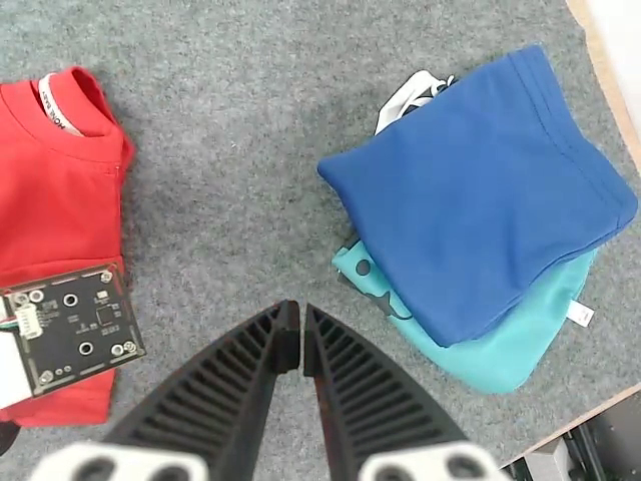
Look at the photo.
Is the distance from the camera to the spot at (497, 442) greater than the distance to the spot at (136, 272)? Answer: Yes
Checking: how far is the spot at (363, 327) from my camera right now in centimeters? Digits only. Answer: 32
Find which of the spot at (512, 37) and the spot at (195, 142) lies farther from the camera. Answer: spot at (512, 37)
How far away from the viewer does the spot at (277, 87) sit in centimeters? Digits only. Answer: 32
